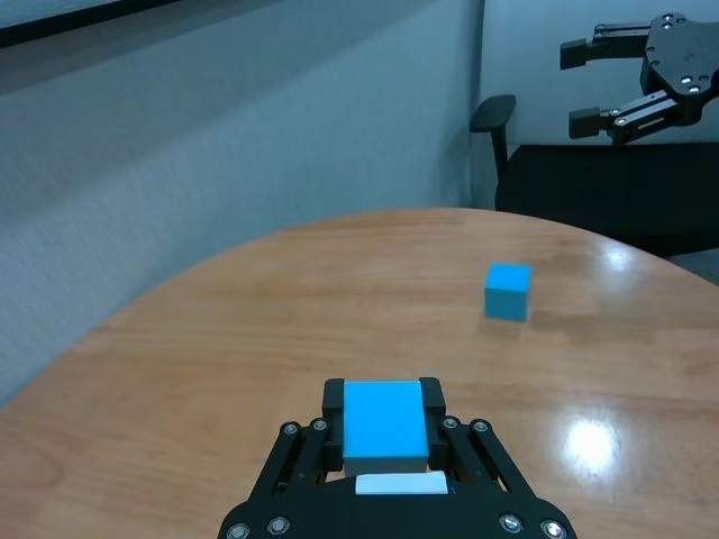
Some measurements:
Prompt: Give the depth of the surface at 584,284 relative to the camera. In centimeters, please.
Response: 34.4

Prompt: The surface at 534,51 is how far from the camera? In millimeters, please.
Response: 1127

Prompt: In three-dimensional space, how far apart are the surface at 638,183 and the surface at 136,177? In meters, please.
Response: 1.067

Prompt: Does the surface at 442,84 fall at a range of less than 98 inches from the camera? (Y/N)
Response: Y

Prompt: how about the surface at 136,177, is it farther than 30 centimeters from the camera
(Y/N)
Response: Y

